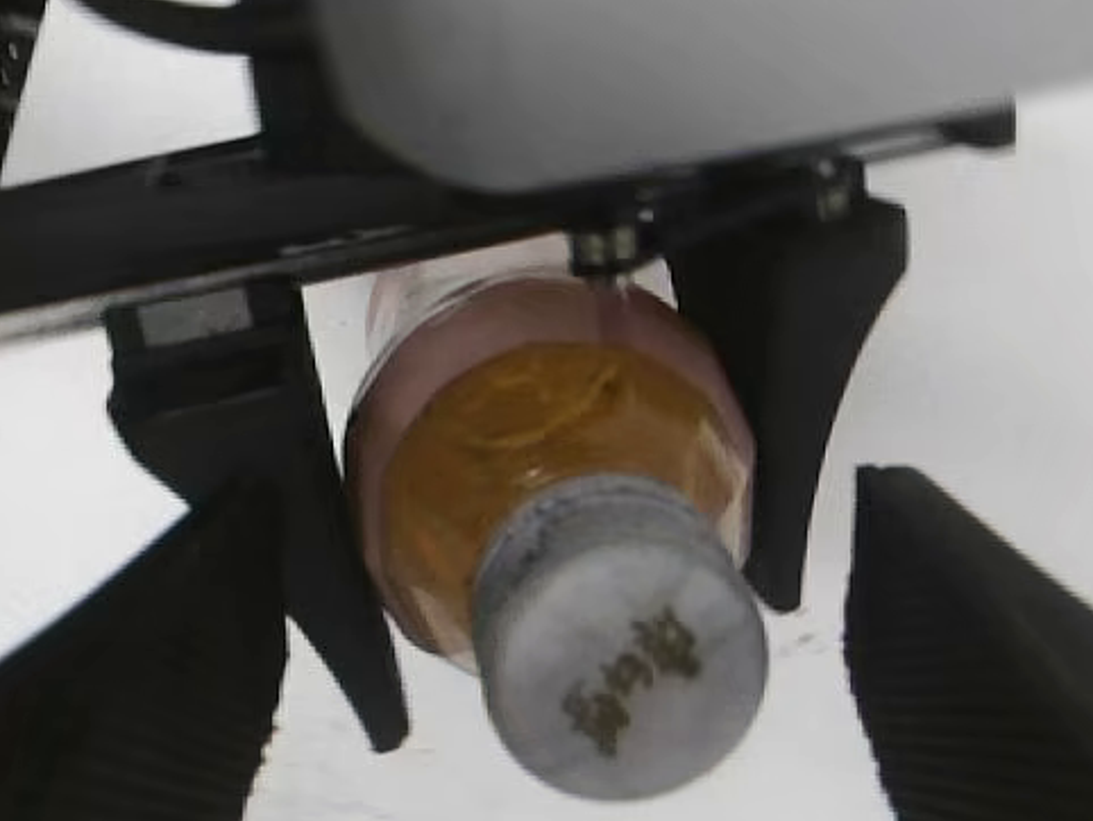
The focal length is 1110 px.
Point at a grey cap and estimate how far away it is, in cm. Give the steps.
Position in the image: (617, 622)
Endpoints: (540, 495), (684, 784)
Apparent size = √((684 - 540)² + (784 - 495)²) = 323 px
Real size ≈ 3.3 cm
Depth = focal length × real size / apparent size = 1110 × 3.3 / 323 = 11.3 cm
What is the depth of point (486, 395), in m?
0.14
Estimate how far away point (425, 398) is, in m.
0.15
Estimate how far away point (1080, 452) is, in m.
0.37
